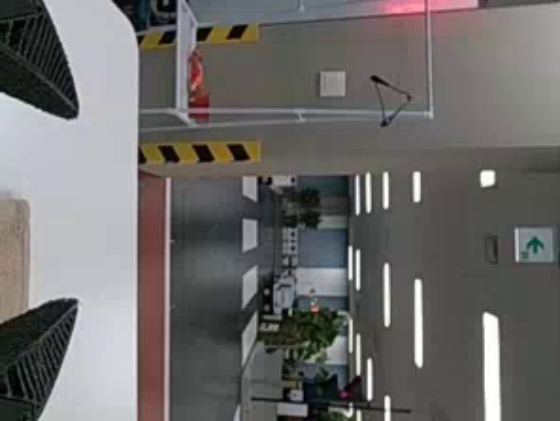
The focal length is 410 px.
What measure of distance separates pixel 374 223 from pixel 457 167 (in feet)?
21.960

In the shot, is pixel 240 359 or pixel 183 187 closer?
pixel 183 187

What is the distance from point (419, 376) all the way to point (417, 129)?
522.7 cm

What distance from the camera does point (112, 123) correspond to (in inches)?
18.04

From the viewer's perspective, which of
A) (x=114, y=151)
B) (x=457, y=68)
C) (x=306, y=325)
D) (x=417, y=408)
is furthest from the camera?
(x=306, y=325)

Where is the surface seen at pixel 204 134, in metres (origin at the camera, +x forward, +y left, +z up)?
(2.091, 0.395, 0.392)

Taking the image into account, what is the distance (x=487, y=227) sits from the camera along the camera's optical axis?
3982mm

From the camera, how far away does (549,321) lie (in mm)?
3008

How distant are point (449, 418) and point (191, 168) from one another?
173.71 inches

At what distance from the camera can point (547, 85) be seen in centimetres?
198.9

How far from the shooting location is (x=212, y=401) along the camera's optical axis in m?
4.526

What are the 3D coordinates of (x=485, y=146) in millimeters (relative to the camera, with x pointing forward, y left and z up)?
(1994, -941, 297)

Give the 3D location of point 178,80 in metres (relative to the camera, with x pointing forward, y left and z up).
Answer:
(1.766, 0.453, 0.578)

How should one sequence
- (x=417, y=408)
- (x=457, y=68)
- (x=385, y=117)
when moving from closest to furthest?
(x=385, y=117)
(x=457, y=68)
(x=417, y=408)

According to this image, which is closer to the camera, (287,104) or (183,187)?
(287,104)

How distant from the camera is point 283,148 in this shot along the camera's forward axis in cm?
207.5

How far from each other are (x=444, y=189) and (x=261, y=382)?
4533mm

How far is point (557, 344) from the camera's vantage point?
2912 millimetres

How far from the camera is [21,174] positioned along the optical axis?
12.02 inches

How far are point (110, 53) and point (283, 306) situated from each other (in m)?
9.246

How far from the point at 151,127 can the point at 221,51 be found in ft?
1.774

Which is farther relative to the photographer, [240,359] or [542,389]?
[240,359]

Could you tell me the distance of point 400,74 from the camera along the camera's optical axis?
2040 mm
